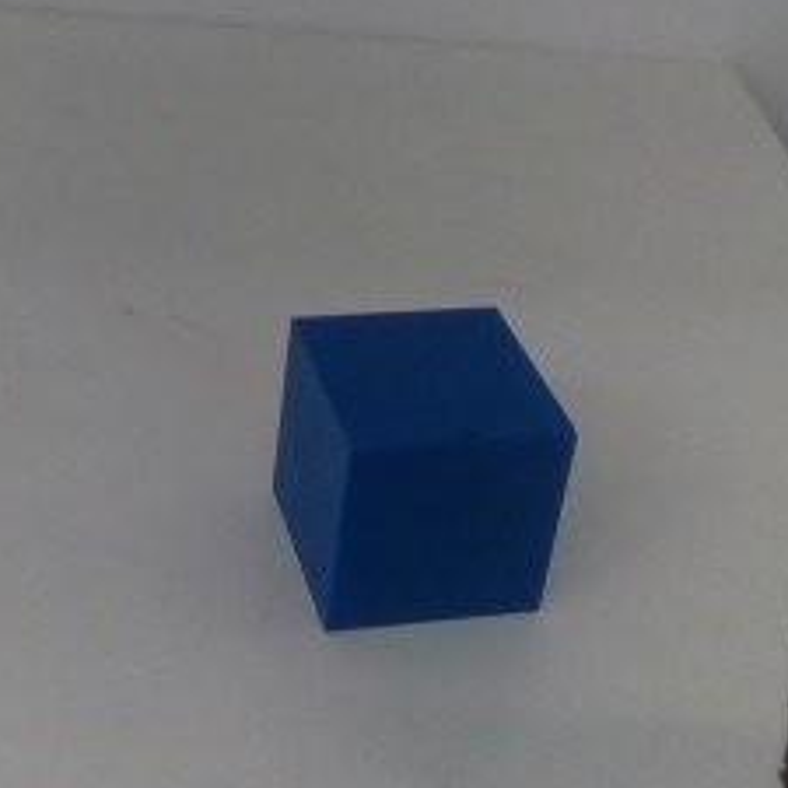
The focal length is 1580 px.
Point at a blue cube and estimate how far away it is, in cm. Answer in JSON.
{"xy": [422, 467], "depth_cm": 32.9}
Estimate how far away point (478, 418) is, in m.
0.337
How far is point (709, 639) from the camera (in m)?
0.359
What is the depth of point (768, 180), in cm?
57.5
